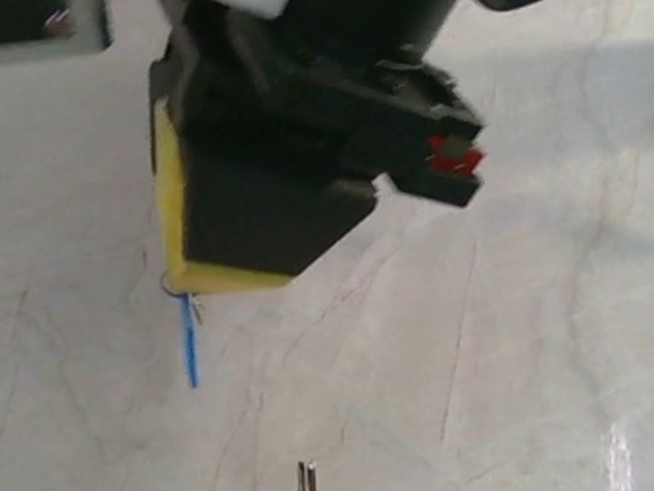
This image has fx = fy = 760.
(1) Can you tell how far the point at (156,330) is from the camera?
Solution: 315 millimeters
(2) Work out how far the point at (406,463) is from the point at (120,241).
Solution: 160 millimeters
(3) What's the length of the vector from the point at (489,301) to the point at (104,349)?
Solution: 165 millimeters
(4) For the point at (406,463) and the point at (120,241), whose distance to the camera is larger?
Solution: the point at (120,241)
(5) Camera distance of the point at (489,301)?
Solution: 331 millimeters
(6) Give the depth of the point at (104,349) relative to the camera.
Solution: 308 millimeters
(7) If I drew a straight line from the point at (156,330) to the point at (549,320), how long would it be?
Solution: 168 millimeters
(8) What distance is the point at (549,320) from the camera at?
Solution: 328 millimeters
